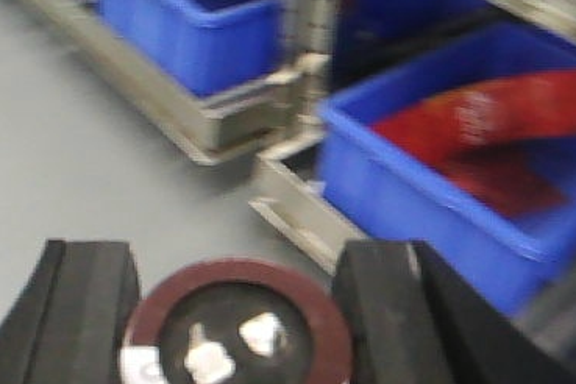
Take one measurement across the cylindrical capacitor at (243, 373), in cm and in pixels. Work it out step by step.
Physical size ≈ 3.1 cm
Opposite edges: (122, 373), (350, 373)
Size in pixels = 350 − 122 = 228 px
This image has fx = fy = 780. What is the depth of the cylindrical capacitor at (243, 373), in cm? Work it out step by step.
Distance = focal length × physical size ÷ size in pixels = 780 × 3.1 ÷ 228 = 10.6 cm
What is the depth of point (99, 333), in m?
0.103
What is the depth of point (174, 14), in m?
1.268
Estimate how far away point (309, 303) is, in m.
0.114
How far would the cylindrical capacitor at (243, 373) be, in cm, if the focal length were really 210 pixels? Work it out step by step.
Distance = focal length × physical size ÷ size in pixels = 210 × 3.1 ÷ 228 = 2.9 cm
